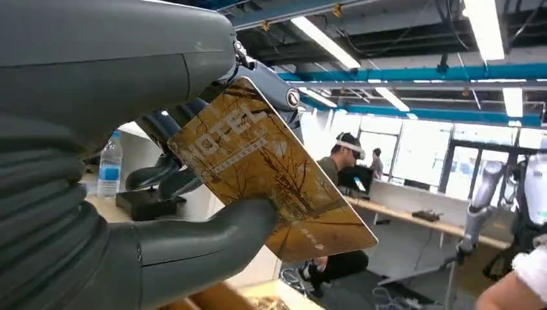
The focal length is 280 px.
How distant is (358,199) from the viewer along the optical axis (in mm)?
2279

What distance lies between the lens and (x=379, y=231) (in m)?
2.171

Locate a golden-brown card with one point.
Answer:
(258, 162)

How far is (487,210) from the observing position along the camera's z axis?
1.561m
